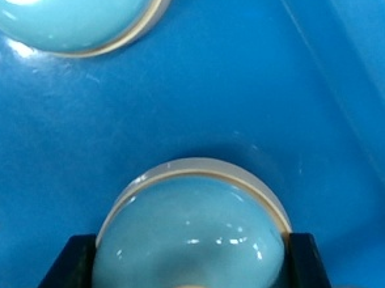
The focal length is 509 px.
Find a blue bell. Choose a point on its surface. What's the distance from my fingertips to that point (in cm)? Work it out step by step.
Where the fingertips would meet: pixel (190, 255), depth ≈ 16.4 cm
Blue bell: pixel (189, 280), depth ≈ 12.9 cm
Forward = object depth − fingertip depth = 12.9 − 16.4 = -3.5 cm
Right of the fingertips ≈ 0.2 cm
Down from the fingertips ≈ -0.6 cm
Total distance = √(forward² + right² + down²) = √((-3.5)² + 0.2² + (-0.6)²) = 3.6 cm
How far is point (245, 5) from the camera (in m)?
0.166
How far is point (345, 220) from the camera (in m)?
0.173
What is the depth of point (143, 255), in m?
0.133
